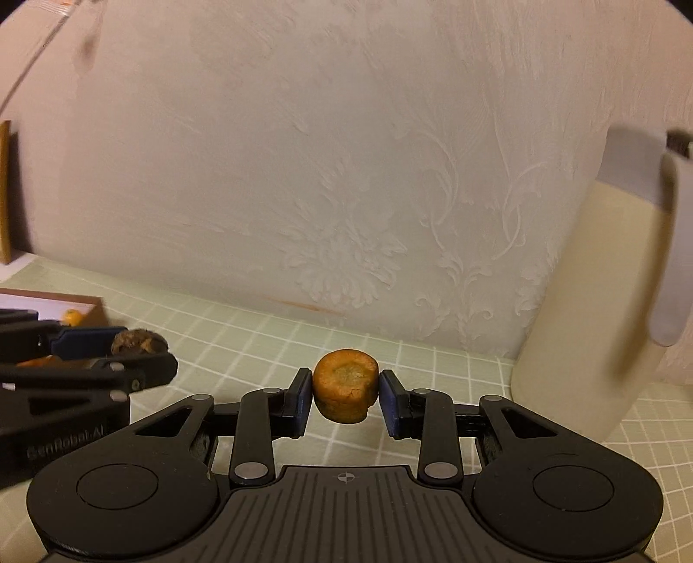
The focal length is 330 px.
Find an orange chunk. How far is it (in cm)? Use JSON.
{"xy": [345, 392], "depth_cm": 13.0}
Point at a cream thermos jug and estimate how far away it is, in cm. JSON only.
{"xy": [585, 303], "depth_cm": 19.1}
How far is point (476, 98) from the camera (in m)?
0.24
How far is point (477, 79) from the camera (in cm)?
23.0
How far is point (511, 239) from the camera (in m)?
0.29
